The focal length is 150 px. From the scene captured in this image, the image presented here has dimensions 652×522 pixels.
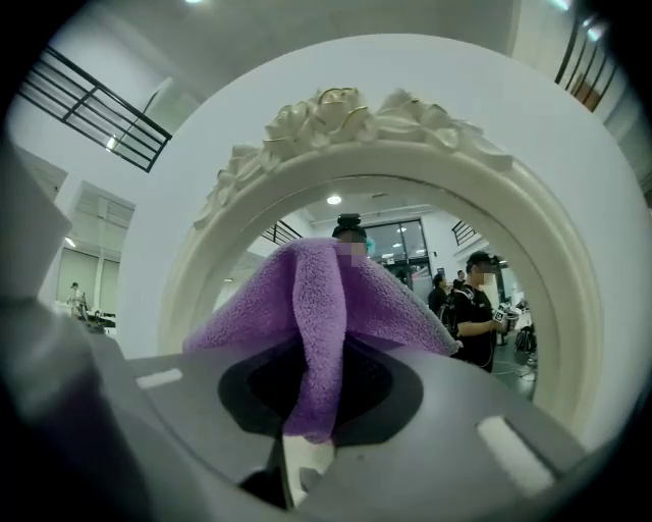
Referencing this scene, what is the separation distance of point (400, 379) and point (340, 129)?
0.536 ft

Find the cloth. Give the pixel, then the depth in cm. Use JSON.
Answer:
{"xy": [318, 307], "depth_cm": 8.9}

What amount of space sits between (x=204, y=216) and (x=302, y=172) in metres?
0.119

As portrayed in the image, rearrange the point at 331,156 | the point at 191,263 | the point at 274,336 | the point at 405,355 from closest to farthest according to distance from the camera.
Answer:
the point at 405,355, the point at 274,336, the point at 331,156, the point at 191,263

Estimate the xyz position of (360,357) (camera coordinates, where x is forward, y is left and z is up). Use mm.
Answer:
(73, -18, -54)

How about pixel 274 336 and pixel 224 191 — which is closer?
pixel 274 336

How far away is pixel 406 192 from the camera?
0.128 m

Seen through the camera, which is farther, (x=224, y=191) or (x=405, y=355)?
(x=224, y=191)

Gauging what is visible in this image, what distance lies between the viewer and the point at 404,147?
0.094 m

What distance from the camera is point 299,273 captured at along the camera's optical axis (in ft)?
0.321

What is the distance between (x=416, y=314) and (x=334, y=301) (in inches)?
2.31

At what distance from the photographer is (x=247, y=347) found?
0.072 meters

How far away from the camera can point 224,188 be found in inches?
5.46

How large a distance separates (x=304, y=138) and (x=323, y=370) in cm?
17.4

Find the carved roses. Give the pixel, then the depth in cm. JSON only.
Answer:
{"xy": [341, 113], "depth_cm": 9.9}

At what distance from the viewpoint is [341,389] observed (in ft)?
0.259

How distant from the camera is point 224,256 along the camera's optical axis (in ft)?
0.553

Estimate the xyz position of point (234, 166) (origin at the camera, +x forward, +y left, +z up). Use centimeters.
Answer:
(13.3, 9.4, 9.3)

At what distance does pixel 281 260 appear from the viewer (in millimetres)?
103
